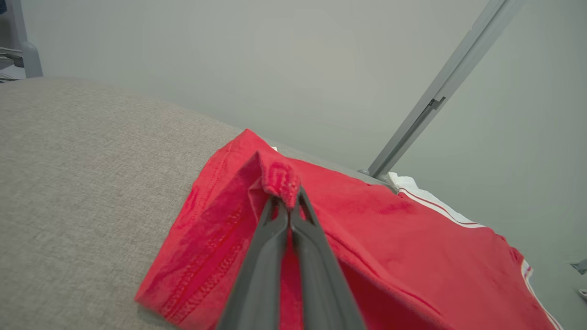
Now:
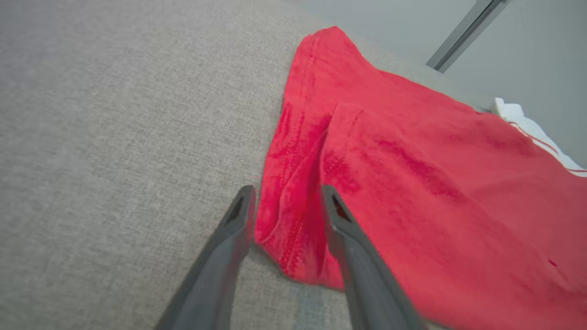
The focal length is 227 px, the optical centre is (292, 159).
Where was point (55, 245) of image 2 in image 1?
out of view
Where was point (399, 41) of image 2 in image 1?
[349, 141]
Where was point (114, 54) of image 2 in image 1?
out of view
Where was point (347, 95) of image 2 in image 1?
hidden
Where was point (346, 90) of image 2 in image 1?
hidden
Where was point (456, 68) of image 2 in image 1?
[405, 163]
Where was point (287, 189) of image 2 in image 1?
moved
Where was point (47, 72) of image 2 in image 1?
out of view
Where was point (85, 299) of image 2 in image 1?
out of view
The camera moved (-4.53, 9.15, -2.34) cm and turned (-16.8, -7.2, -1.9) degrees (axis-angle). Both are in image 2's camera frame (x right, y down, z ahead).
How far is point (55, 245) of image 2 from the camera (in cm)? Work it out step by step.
Match in image 1: out of view, so can't triangulate
Depth ≈ 8.3 cm
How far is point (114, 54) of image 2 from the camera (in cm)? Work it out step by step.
Match in image 1: out of view, so can't triangulate
Depth ≈ 14.5 cm
